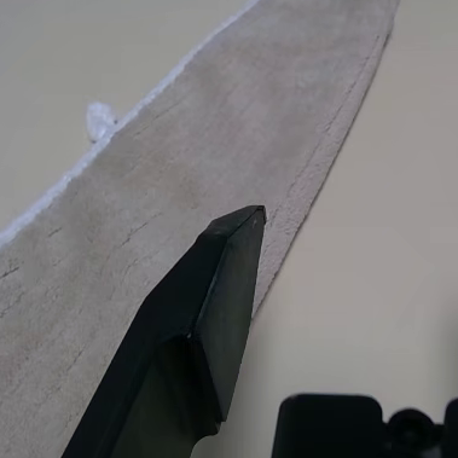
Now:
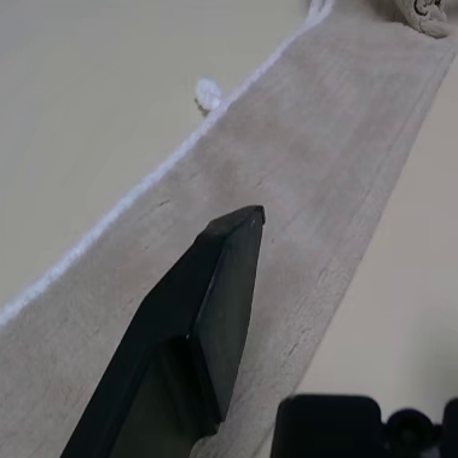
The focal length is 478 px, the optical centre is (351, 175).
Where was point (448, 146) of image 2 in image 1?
[420, 113]
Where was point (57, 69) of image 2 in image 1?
[7, 57]
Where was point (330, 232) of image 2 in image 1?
[297, 206]
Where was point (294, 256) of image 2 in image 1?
hidden
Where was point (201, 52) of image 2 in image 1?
[160, 32]
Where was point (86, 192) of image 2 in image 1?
[39, 181]
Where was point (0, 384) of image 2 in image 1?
out of view
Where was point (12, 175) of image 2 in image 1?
out of view
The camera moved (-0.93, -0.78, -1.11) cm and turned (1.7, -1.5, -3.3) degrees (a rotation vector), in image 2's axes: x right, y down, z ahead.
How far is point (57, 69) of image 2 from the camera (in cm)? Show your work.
In image 1: (7, 57)
Lens distortion: too large to triangulate
Depth ≈ 35.6 cm
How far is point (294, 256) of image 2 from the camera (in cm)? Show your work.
In image 1: hidden, so can't triangulate
Depth ≈ 21.4 cm
